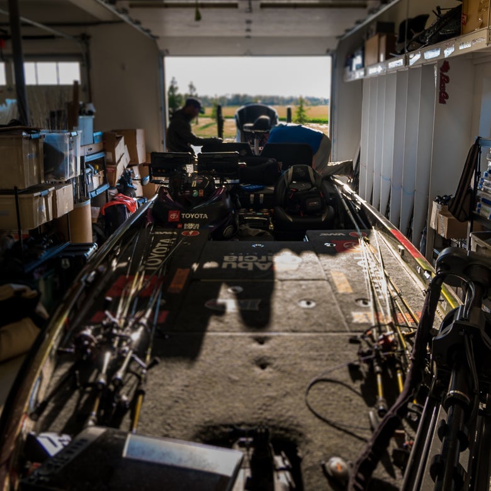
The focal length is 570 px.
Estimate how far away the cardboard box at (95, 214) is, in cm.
526.0
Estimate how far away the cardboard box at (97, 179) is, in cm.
662.5
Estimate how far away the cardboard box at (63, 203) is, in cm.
429.3
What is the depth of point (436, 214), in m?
5.055
